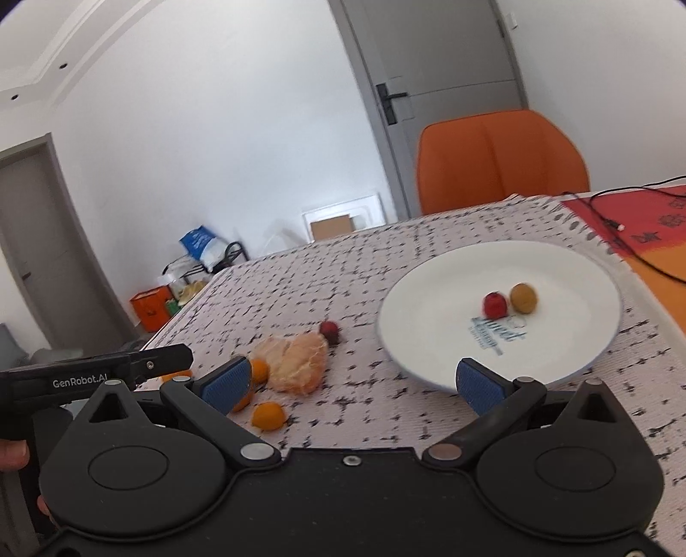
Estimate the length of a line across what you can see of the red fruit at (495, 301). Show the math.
Physical size ≈ 2.5 cm
Endpoints: (495, 291), (495, 320)
Apparent size = 320 - 291 = 29 px
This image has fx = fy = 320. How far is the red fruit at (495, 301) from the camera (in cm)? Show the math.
Distance from the camera = focal length · physical size / apparent size = 320 · 2.5 / 29 = 27.6 cm
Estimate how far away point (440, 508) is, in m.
0.041
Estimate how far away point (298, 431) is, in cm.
22.8
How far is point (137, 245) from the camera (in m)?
2.123
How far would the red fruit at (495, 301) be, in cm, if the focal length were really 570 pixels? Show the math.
Distance from the camera = focal length · physical size / apparent size = 570 · 2.5 / 29 = 49.1 cm
